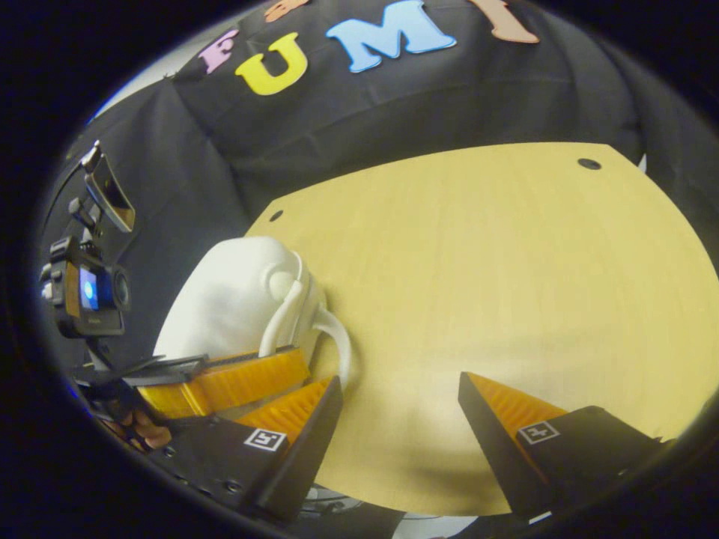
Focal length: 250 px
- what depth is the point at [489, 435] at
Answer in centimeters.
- 7.4 cm.
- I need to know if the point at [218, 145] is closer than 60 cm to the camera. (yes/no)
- No.
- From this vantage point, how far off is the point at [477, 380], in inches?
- 4.4 in.
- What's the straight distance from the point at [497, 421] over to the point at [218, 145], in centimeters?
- 110.7 cm.
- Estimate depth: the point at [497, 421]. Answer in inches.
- 2.8 in.
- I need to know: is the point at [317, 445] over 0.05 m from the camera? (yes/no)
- Yes.
